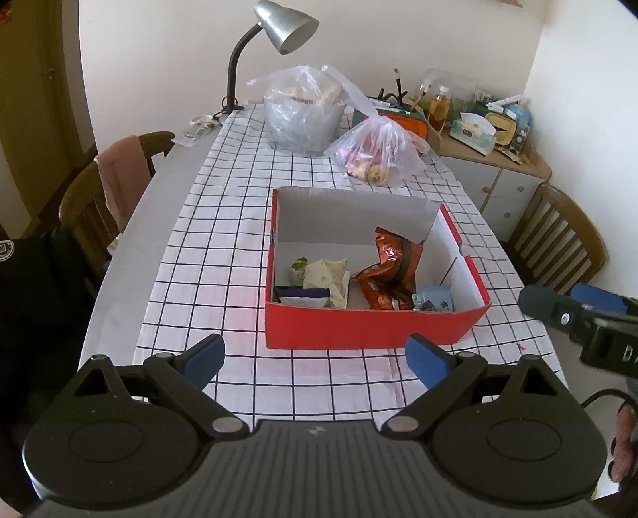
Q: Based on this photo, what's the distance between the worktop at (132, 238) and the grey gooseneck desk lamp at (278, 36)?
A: 22.4in or so.
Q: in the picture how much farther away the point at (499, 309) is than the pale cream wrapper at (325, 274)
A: I'd say 3.4in.
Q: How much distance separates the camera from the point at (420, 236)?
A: The point at (420, 236) sits about 19.9in away.
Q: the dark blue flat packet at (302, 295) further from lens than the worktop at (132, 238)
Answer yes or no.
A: No
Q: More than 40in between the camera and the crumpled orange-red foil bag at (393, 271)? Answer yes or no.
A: No
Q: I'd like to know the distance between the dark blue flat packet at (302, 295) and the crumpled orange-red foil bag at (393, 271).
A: Roughly 4.9in in a straight line.
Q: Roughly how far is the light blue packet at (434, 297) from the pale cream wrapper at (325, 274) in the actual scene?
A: I get 6.5in.
